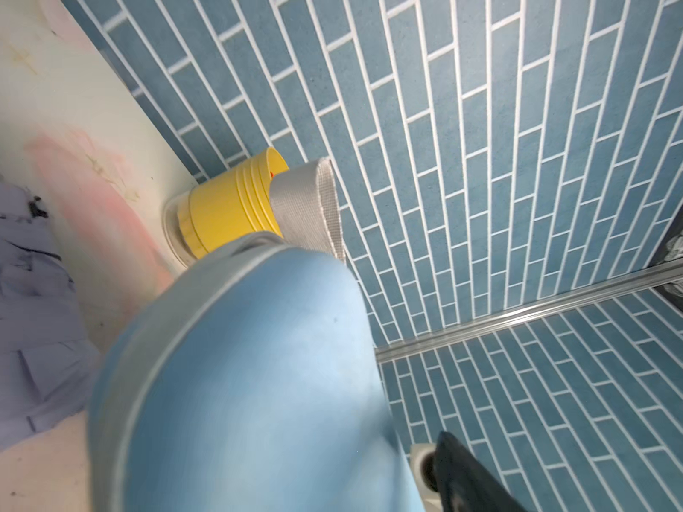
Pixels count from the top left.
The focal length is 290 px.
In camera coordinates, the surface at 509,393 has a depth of 69.1cm.
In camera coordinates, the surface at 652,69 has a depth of 47.1cm.
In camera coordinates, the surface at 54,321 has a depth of 17.6cm.
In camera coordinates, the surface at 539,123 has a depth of 49.8cm.
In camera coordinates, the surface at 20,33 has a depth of 26.3cm.
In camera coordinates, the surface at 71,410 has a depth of 17.1cm.
